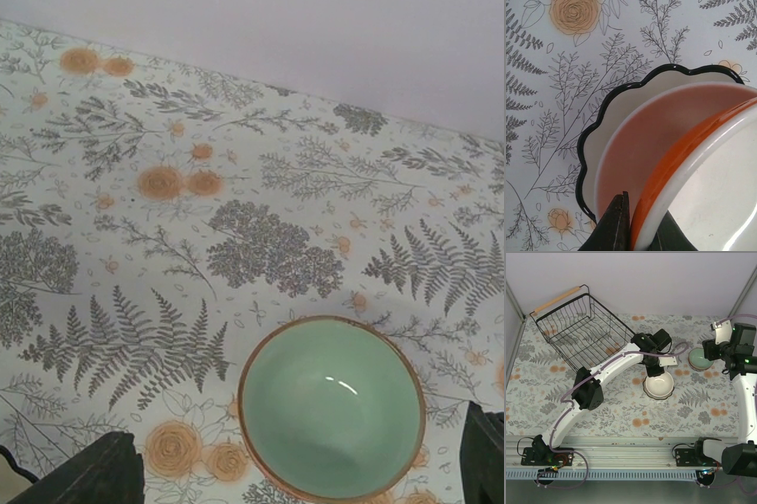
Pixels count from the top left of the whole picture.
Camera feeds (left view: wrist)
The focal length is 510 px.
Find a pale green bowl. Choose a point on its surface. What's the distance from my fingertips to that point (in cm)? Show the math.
Where the fingertips would meet: pixel (299, 458), depth ≈ 9.5 cm
Pale green bowl: pixel (333, 409), depth ≈ 36.4 cm
Ahead = object depth − fingertip depth = 36.4 − 9.5 = 26.9 cm
Right of the fingertips ≈ 2.9 cm
Down from the fingertips ≈ 6.1 cm
Distance = √(ahead² + right² + down²) = √(26.9² + 2.9² + 6.1²) = 27.7 cm
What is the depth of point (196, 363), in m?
0.40
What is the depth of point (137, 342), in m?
0.40
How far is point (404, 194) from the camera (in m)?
0.51
